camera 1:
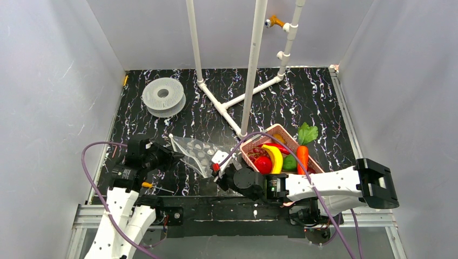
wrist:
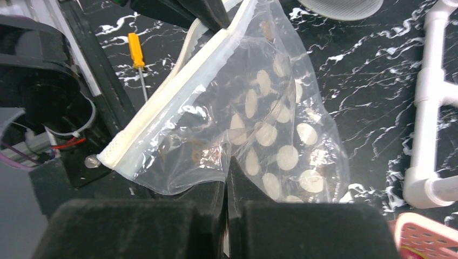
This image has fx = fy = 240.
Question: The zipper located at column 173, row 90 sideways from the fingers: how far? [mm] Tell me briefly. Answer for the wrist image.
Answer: Around 23mm to the left.

